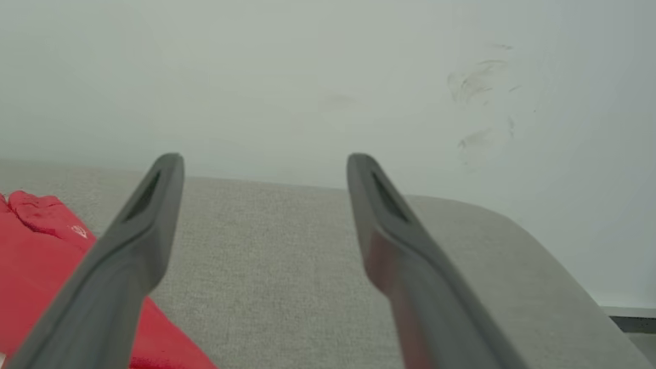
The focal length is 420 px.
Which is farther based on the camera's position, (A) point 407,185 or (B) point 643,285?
(B) point 643,285

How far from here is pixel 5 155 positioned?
23.79 inches

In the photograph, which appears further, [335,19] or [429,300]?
[335,19]

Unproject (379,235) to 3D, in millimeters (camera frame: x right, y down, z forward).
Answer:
(10, 10, 86)

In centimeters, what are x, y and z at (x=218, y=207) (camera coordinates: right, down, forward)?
(-11.5, 2.4, 42.9)

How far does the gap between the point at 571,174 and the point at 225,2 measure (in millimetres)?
605

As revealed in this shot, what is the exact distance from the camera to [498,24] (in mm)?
601

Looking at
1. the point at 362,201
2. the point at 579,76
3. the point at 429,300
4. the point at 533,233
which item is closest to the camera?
the point at 429,300

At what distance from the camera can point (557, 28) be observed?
61.3cm

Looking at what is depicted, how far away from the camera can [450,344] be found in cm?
6.8

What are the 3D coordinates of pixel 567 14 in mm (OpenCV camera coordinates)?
(332, -237, 606)

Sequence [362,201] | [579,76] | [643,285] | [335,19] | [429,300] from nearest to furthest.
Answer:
1. [429,300]
2. [362,201]
3. [335,19]
4. [579,76]
5. [643,285]

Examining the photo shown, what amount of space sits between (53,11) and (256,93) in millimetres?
316

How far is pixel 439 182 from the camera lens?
0.708 m

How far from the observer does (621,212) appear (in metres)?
0.770

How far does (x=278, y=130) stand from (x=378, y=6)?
23.0 cm

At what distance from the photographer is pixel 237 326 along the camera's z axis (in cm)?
29.6

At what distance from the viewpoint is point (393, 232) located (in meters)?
0.085

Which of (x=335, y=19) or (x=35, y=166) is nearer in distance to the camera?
(x=35, y=166)

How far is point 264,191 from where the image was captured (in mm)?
481

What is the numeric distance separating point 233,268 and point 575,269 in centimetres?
70.3

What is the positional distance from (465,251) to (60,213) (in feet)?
1.260

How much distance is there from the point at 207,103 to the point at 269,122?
0.326ft
